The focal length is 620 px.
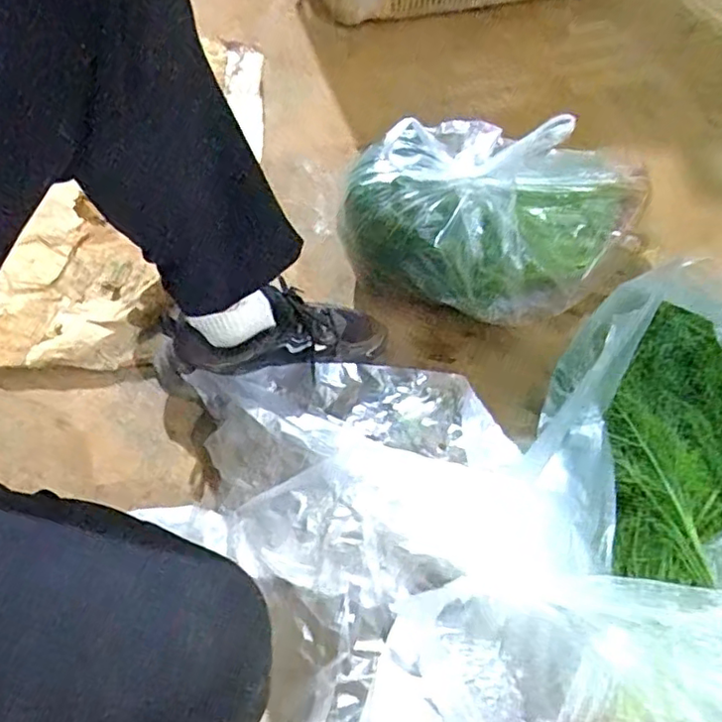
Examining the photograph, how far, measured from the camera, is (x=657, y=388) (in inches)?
22.66

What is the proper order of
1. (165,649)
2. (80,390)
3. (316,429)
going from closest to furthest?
(165,649), (316,429), (80,390)

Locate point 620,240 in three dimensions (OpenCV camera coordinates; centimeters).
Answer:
(31.0, -14.4, 74.2)

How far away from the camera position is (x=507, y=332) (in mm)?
732

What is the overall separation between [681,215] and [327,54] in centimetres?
65.1

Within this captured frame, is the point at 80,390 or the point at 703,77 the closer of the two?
the point at 80,390

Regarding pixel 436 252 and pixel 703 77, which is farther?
pixel 703 77

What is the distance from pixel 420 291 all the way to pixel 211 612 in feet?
1.471

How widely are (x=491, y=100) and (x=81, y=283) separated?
0.674 metres

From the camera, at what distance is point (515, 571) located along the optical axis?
0.509 m

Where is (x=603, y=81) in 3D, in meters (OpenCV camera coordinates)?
(0.368, -0.424, 0.943)

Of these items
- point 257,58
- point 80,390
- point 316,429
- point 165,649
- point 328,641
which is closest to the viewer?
point 165,649

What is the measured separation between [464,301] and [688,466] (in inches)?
10.50

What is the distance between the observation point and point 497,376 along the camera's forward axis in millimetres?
752

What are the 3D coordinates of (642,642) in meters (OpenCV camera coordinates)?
(0.155, 0.155, 0.342)

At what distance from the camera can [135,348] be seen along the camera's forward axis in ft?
2.313

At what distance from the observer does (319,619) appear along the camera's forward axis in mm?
534

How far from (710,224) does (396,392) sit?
1.905ft

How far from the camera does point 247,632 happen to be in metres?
0.316

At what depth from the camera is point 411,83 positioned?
3.481 ft

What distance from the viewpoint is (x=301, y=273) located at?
832mm

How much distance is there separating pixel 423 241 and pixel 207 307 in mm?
230

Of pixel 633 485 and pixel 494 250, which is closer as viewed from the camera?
pixel 633 485
